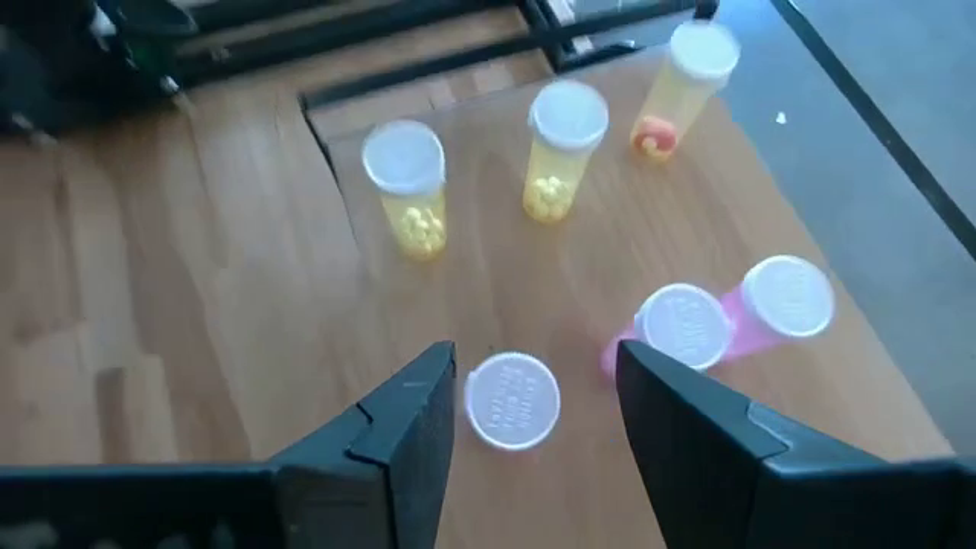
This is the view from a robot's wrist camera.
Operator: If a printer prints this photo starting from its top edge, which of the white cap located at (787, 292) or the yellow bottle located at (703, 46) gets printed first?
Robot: The yellow bottle
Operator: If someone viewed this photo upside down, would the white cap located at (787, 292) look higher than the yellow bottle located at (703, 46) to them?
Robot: Yes
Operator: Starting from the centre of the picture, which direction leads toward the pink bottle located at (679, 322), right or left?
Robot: Right
